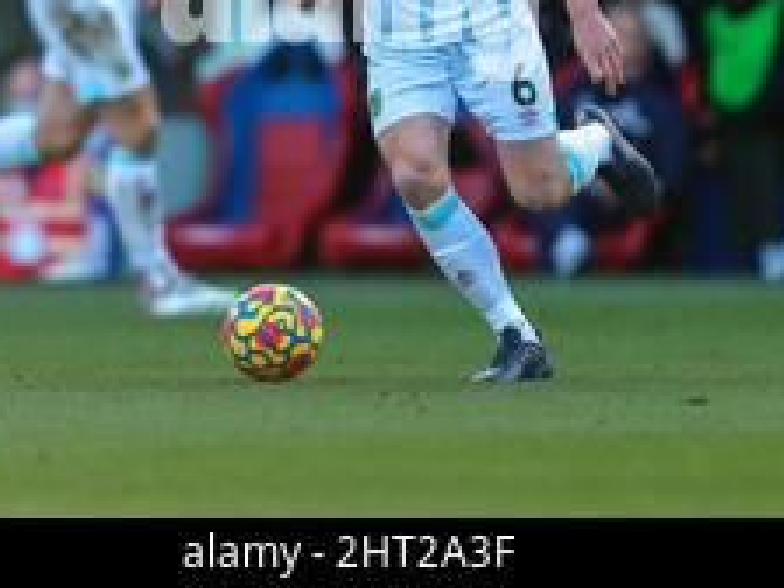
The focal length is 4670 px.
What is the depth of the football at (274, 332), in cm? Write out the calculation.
Endpoints: (222, 331), (325, 331)
Actual span: about 31.3 cm
Span in pixels = 325 - 222 = 103 px
Depth = focal length * actual span / span in pixels = 4670 * 31.3 / 103 = 1419.1 cm
